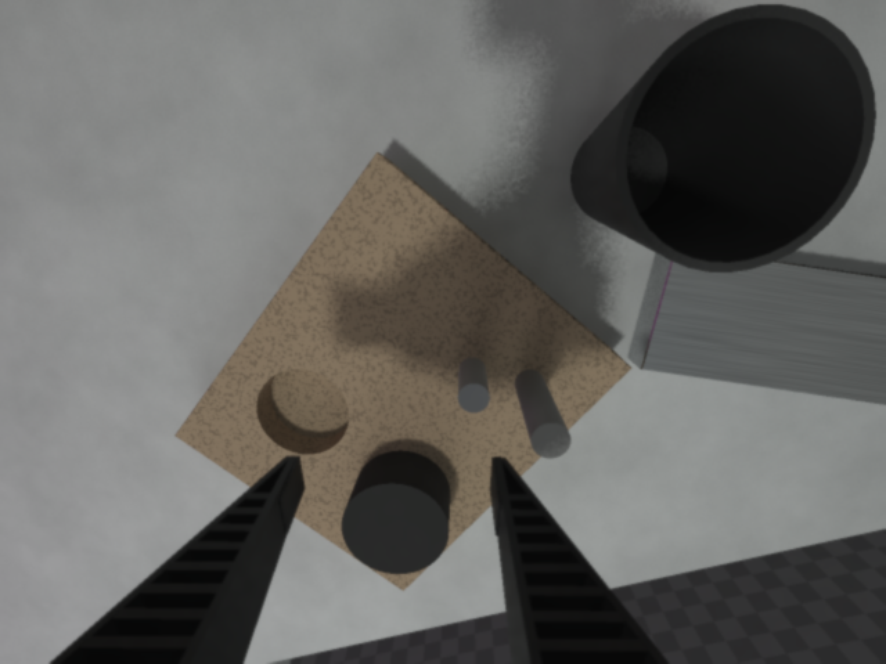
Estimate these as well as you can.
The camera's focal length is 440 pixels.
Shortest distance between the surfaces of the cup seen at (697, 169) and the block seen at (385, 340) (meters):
0.039 meters
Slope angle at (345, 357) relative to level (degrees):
0 degrees
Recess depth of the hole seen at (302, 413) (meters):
0.018 meters
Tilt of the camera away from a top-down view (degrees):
16 degrees
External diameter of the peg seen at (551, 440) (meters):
0.015 meters
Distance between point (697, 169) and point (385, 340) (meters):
0.159 meters
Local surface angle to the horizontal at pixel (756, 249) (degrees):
83 degrees
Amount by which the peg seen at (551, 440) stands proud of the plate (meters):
0.056 meters
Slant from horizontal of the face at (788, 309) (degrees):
0 degrees
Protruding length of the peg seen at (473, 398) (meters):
0.034 meters
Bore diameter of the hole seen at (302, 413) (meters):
0.049 meters
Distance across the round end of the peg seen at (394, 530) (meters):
0.052 meters
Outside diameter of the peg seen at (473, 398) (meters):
0.014 meters
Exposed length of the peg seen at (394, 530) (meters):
0.029 meters
